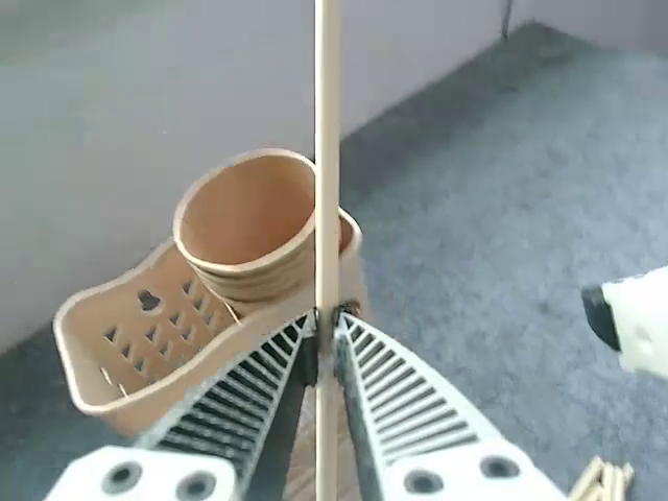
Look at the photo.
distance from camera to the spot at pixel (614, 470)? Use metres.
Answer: 0.276 m.
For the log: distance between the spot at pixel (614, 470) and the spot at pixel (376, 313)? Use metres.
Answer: 0.188 m.
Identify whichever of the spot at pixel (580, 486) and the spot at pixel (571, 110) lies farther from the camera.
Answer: The spot at pixel (571, 110).
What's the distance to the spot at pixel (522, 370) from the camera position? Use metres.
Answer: 0.333 m.
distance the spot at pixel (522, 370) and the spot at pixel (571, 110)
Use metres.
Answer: 0.333 m.
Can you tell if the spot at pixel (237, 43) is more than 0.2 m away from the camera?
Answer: Yes.
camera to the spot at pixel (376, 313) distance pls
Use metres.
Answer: 0.389 m.
